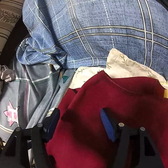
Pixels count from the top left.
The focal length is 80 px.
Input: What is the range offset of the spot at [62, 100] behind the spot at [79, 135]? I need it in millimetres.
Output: 63
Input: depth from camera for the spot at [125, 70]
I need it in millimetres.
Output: 143
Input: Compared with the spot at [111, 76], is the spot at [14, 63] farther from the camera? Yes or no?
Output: yes
